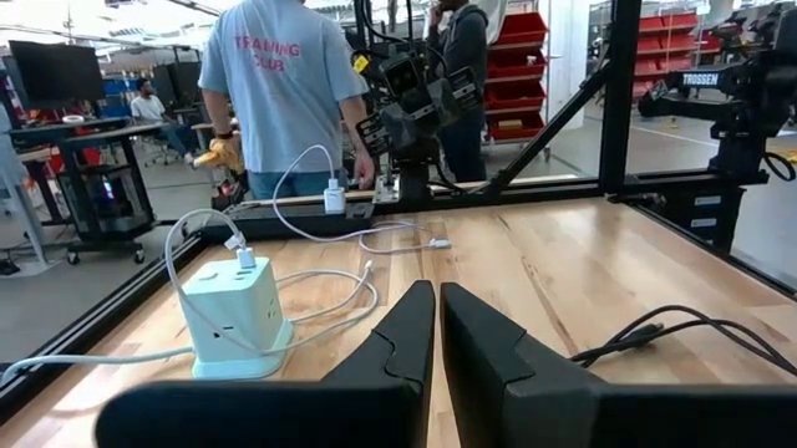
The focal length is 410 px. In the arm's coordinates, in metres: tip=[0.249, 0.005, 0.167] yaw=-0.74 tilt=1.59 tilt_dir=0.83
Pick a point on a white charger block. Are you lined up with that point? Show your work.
White charger block: at (231, 293)
Spot straight below the gripper: below the image
Gap right in the image ≈ -0.164 m
Gap up in the image ≈ 0.204 m
Image right, in the arm's axes = (cos(yaw), sin(yaw)) = (cos(-0.74), sin(-0.74)) = (0.738, -0.674)
Image up, in the arm's axes = (-sin(yaw), cos(yaw)) = (0.674, 0.738)
Move = gap right * image right + gap up * image up = -0.164 * (0.738, -0.674) + 0.204 * (0.674, 0.738) = (0.016, 0.261) m
New position = tip + move = (0.249, 0.005) + (0.016, 0.261) = (0.265, 0.266) m
Distance to move = sqrt(0.016^2 + 0.261^2) = 0.261 m
Lined up (within 0.02 m)? 0.261 >= 0.02, so no
